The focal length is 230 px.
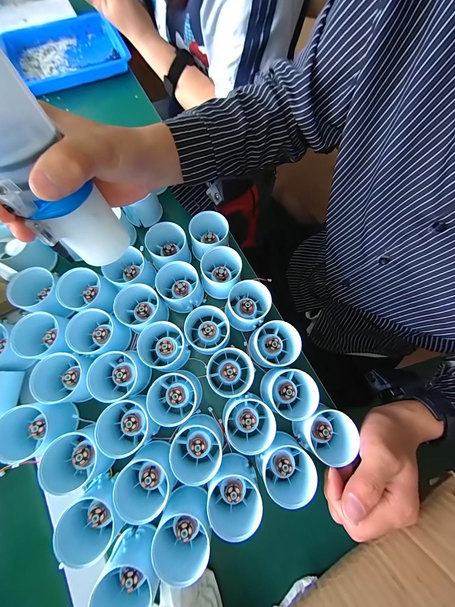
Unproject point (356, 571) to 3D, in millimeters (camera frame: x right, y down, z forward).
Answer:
(112, 231, 195)

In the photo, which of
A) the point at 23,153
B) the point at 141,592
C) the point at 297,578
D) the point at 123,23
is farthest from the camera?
the point at 123,23

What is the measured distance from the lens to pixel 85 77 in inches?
16.81

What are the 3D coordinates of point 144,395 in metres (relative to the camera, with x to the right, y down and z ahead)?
(-0.102, 0.112, 0.277)

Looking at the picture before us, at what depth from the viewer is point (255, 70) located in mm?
371

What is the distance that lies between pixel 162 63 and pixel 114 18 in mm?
83

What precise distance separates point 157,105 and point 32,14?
0.31 m

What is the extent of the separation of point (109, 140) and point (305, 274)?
0.42 meters

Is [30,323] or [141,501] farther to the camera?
[30,323]

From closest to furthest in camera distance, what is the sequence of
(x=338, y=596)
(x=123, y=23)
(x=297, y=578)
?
(x=338, y=596), (x=297, y=578), (x=123, y=23)

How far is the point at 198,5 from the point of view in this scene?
1.165 ft

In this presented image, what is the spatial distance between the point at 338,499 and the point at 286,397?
9.3 cm

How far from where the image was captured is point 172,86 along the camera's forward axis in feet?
1.38

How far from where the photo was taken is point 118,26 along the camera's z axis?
374 millimetres

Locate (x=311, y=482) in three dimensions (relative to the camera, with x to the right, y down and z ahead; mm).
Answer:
(83, 178, 225)

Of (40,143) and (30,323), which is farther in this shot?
(30,323)

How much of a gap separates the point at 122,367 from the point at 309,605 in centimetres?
27.2

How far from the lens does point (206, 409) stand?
0.28 m

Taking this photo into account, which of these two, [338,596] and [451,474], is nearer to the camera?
[338,596]

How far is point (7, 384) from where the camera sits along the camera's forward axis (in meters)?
0.25

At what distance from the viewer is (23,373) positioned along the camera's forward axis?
0.877ft

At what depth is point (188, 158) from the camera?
0.933ft

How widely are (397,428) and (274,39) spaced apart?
1.823 ft
